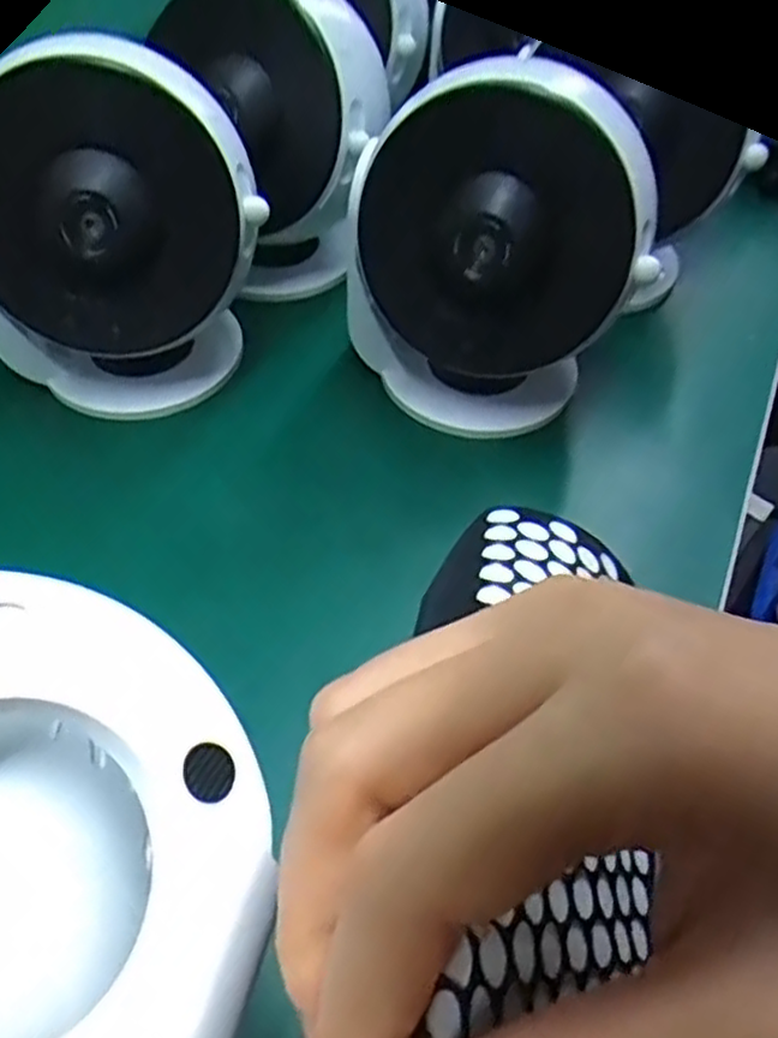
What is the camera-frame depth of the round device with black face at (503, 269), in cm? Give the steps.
Edges: (503, 56), (503, 437)
Actual size across the line of sight ≈ 14.5 cm
Apparent size = 437 − 56 = 381 px
Focal length ≈ 790 px
Distance = focal length × actual size / apparent size = 790 × 14.5 / 381 = 30.1 cm
